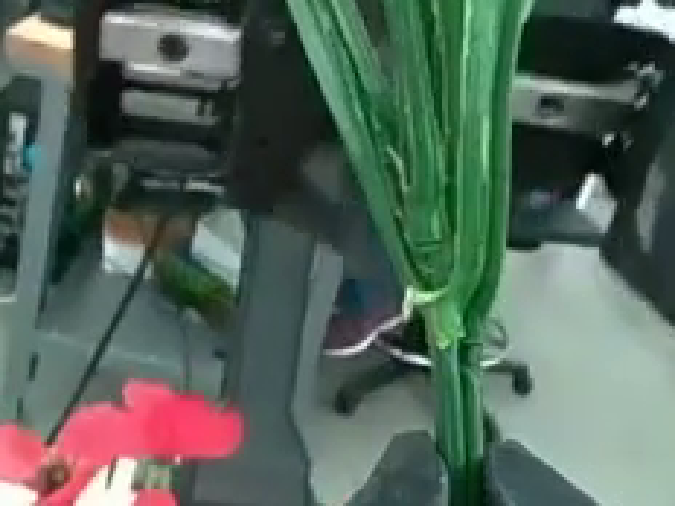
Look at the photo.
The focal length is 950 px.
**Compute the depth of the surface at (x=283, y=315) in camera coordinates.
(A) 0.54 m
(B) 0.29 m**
(A)

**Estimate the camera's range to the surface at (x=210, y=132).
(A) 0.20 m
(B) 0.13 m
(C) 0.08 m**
(A)

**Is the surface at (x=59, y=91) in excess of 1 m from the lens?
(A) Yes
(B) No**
(A)

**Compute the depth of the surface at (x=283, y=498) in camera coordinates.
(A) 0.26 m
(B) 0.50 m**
(B)

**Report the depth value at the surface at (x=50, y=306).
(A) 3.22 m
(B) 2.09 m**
(B)

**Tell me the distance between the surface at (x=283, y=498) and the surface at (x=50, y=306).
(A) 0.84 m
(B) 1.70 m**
(B)

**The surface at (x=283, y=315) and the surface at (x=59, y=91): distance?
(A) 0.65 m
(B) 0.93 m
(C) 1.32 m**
(C)

